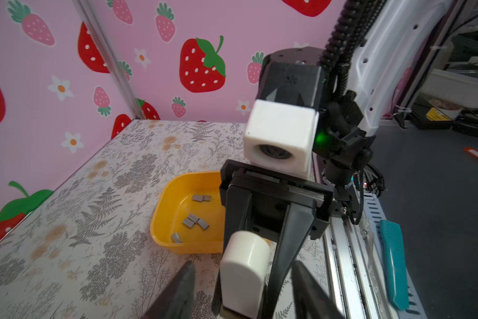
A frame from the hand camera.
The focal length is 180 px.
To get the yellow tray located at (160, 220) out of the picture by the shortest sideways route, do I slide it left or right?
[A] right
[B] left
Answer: B
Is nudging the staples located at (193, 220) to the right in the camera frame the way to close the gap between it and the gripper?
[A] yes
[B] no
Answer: A
